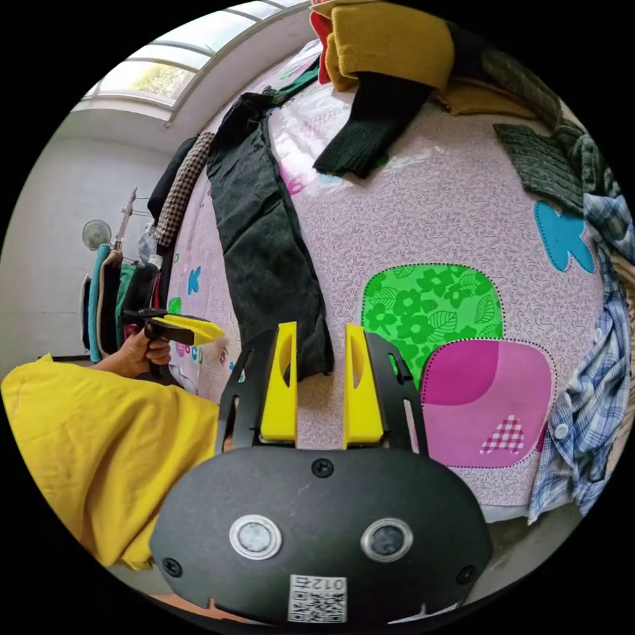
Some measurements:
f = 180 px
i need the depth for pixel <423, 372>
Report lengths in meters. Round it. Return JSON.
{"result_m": 0.16}
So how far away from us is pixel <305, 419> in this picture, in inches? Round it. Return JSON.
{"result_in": 9}
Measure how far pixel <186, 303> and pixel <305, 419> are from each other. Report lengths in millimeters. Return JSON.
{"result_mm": 529}
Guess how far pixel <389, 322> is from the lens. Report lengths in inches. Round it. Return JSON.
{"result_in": 7}
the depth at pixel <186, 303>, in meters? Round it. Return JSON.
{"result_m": 0.50}
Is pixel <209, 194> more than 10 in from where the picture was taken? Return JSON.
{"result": true}
